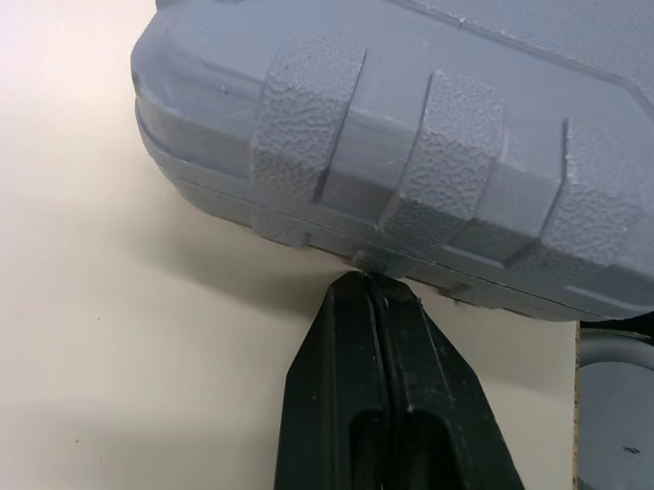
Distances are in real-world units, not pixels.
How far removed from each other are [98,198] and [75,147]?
1.4 centimetres

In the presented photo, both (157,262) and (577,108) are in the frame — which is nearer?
(577,108)

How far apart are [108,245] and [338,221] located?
5.5 cm

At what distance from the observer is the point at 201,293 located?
0.295 feet

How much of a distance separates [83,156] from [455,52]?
84mm

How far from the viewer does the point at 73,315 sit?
0.09m

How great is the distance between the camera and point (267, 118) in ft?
0.19

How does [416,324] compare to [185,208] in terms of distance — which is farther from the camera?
[185,208]

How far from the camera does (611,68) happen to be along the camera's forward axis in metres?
0.07

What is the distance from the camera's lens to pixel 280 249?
0.313 ft

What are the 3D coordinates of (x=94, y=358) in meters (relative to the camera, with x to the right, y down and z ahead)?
(-0.049, 0.024, 0.083)

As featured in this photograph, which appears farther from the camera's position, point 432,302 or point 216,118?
point 432,302

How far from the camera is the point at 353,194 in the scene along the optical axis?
6.2cm

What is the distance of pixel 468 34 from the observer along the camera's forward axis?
6.3 cm

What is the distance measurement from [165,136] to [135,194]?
3.5 cm

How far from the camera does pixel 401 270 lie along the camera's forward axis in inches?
3.31

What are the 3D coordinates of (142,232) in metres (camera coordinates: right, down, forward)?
(-0.042, -0.003, 0.091)

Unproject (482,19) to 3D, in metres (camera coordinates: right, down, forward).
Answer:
(0.025, -0.037, 0.064)

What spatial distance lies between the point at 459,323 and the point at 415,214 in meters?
0.04

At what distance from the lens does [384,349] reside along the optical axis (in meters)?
0.06

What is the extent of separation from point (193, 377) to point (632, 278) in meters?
0.08
